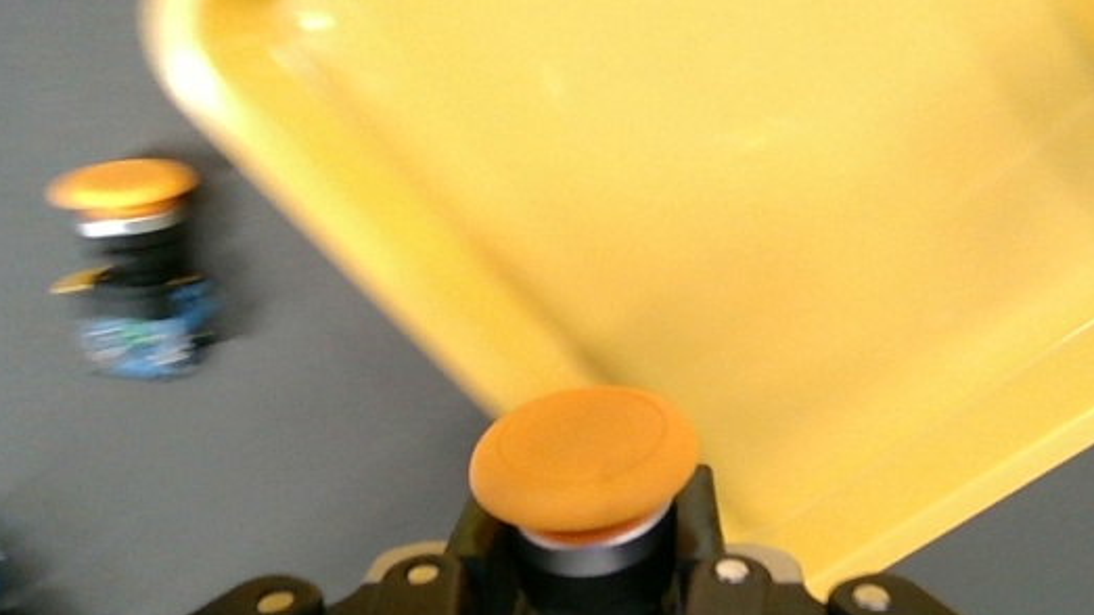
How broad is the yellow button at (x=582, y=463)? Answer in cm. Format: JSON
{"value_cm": 3.7}

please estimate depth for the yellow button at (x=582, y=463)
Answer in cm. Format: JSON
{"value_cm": 12.9}

